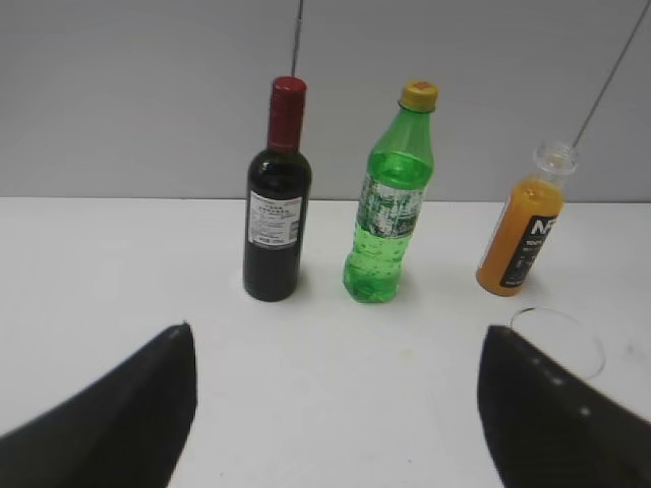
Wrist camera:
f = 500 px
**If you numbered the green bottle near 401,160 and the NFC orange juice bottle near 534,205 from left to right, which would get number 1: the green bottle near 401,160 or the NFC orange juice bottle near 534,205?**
the green bottle

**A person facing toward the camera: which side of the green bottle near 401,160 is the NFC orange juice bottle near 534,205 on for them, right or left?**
left

